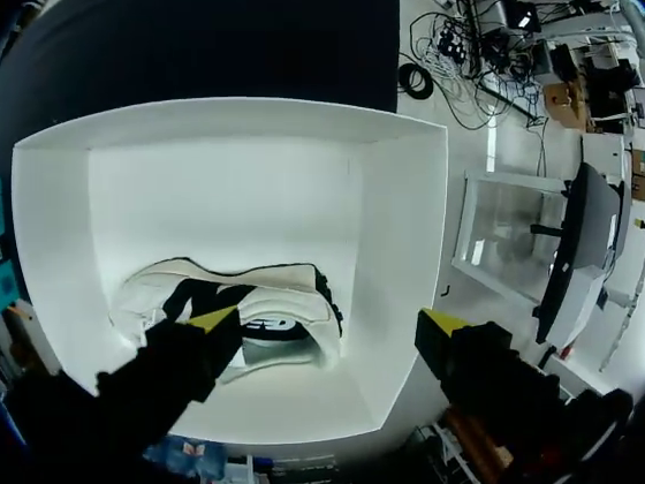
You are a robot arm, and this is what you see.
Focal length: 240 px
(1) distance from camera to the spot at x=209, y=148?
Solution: 22.6 cm
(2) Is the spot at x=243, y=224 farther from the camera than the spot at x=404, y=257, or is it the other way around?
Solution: the spot at x=243, y=224
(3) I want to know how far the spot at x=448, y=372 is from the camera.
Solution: 7.5 cm
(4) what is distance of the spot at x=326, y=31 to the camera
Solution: 20.7 cm
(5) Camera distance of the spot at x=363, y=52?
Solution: 22.3 cm
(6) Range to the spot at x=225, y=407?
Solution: 19.9 cm
